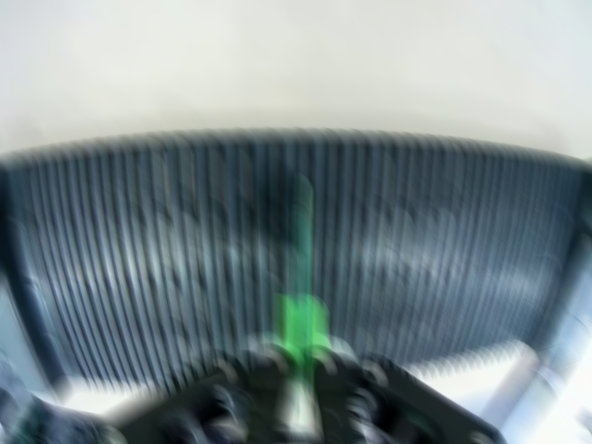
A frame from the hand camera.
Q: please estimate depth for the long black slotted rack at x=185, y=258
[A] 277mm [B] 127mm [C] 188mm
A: [C] 188mm
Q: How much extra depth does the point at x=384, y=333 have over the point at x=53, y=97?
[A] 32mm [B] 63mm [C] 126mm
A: [B] 63mm
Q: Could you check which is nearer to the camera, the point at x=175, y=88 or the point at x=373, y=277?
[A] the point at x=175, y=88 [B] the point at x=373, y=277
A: [A] the point at x=175, y=88
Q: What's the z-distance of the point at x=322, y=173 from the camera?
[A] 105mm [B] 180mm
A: [B] 180mm
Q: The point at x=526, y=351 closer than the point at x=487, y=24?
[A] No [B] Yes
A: [A] No
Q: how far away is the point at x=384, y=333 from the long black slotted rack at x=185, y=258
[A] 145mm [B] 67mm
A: [A] 145mm
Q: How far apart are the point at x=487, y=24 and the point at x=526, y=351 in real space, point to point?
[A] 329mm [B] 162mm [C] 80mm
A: [A] 329mm
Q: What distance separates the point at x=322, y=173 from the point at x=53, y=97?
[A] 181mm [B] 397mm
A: [A] 181mm
